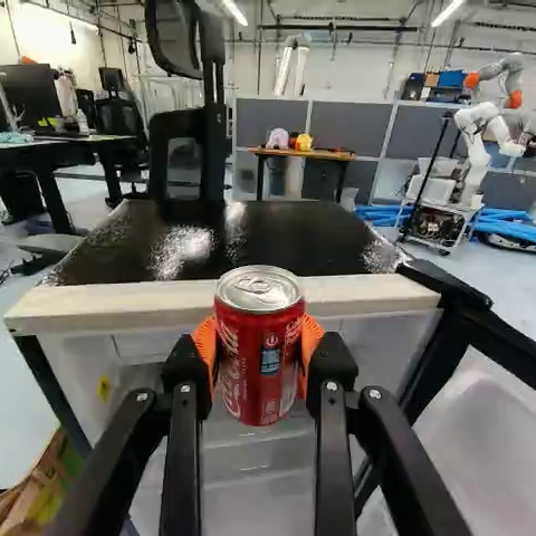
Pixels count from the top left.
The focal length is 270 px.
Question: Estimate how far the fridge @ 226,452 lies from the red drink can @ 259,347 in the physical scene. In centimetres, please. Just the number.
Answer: 50.2

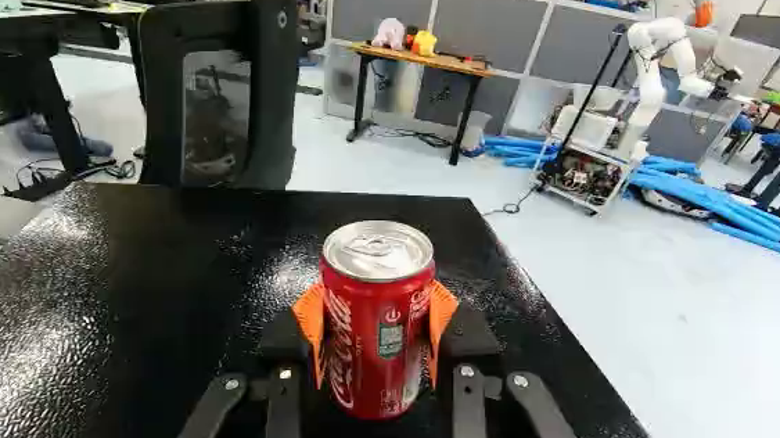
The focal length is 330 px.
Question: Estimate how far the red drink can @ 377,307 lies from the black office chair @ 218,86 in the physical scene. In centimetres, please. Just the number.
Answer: 50.7

